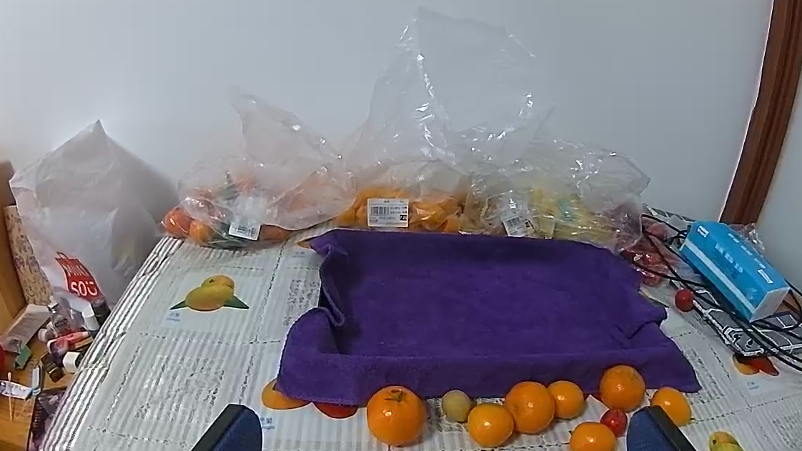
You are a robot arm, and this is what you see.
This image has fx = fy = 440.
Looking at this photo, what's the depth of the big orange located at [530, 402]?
I'd say 32.6 cm.
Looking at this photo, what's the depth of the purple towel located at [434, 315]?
I'd say 44.4 cm.
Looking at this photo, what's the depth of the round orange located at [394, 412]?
I'd say 30.2 cm.
